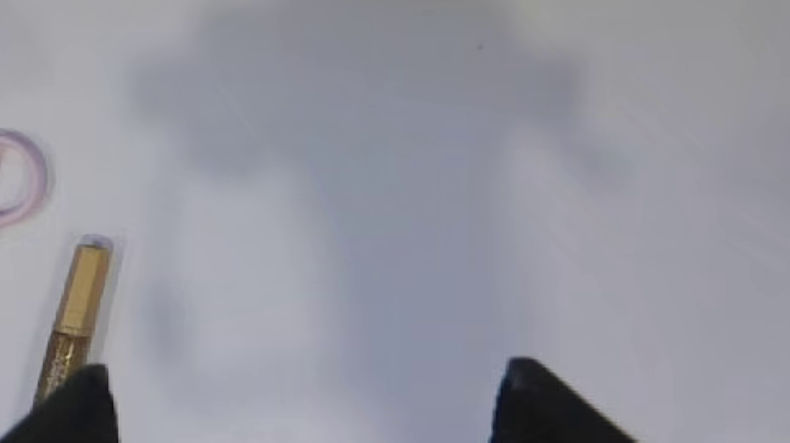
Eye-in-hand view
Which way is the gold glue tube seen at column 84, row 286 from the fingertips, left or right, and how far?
In the left-right direction, the gold glue tube seen at column 84, row 286 is displaced from the claw by 3.0 inches to the left.
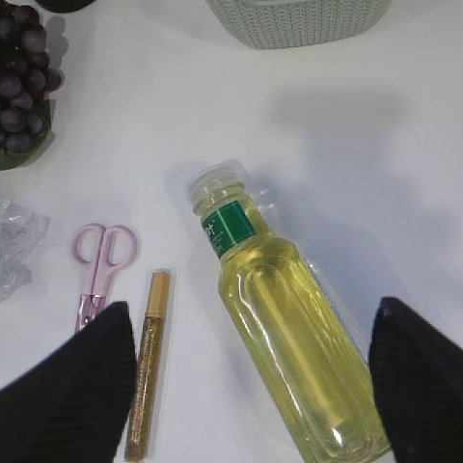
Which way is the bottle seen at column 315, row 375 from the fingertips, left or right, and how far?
In the left-right direction, the bottle seen at column 315, row 375 is displaced from the claw by 1.6 inches to the right.
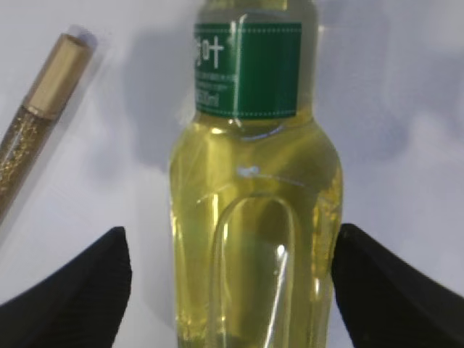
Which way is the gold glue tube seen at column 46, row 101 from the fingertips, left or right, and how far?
In the left-right direction, the gold glue tube seen at column 46, row 101 is displaced from the claw by 2.8 inches to the left.
